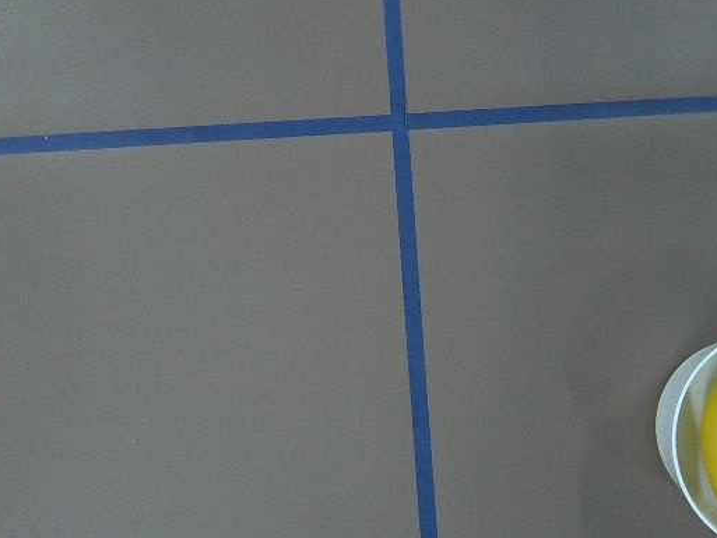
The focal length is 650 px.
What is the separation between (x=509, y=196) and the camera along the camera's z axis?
38.1 centimetres

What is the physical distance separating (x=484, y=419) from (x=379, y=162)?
0.529 ft

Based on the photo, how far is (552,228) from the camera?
14.94 inches

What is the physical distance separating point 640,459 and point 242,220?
26.9 cm

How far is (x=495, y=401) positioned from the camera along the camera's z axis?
14.63 inches

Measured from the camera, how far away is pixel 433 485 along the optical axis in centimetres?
36.8

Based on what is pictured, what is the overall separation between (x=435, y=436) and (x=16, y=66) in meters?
0.33

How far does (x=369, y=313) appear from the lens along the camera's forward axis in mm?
375

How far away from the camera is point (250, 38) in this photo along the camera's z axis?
38.6cm

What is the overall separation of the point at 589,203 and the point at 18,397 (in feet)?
1.14

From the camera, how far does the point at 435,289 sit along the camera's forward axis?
37.6 centimetres

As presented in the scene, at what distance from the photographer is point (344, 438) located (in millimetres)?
370

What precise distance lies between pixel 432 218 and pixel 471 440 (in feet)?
0.43

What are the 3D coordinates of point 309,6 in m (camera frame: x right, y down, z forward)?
(-0.029, -0.155, 0.388)

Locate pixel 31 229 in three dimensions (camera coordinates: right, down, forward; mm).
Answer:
(-189, -23, 378)

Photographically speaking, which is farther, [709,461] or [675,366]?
[675,366]

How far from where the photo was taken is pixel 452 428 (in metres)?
0.37

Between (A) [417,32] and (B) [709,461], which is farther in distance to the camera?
(A) [417,32]

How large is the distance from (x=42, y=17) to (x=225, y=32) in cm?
10.8

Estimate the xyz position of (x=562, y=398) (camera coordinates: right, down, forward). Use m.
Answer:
(0.118, 0.075, 0.372)
